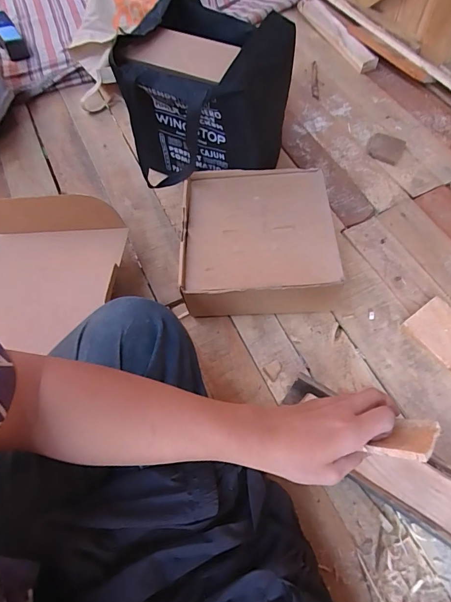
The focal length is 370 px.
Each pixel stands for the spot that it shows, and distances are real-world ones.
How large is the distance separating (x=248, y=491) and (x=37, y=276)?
19.73 inches

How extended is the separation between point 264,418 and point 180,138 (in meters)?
0.569

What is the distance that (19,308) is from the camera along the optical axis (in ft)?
2.146

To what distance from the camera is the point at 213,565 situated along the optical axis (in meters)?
0.375

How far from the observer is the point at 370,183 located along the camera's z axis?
780 millimetres

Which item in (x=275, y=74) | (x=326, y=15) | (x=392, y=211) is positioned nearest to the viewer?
(x=275, y=74)

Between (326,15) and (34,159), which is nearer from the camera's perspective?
(34,159)

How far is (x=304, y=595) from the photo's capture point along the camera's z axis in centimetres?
34.1

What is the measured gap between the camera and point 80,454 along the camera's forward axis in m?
0.350

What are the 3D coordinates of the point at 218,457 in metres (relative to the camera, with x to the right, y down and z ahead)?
(-0.004, 0.143, 0.352)

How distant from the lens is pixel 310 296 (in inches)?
23.77

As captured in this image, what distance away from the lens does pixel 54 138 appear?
928 millimetres

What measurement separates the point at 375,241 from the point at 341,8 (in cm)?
80.3

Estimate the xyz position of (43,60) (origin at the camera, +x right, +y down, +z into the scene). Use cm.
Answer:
(-56.1, -75.0, 115.0)

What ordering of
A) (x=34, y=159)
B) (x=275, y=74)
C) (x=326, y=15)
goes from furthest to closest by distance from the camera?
(x=326, y=15)
(x=34, y=159)
(x=275, y=74)

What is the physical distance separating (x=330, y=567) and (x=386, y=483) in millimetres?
132

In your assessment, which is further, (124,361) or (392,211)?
(392,211)

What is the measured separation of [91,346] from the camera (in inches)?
16.29

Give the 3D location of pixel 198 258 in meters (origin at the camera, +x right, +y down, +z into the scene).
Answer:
(-0.042, -0.073, 0.620)

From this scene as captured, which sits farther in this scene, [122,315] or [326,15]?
[326,15]

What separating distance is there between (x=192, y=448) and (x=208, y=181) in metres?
0.508

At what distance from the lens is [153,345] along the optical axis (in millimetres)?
414

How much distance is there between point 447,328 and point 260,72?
52.9 centimetres
